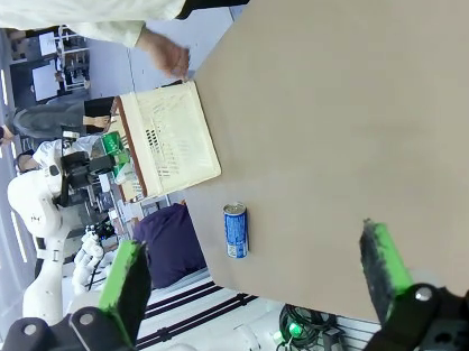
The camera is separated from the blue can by 36 inches.
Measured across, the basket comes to 8 inches.
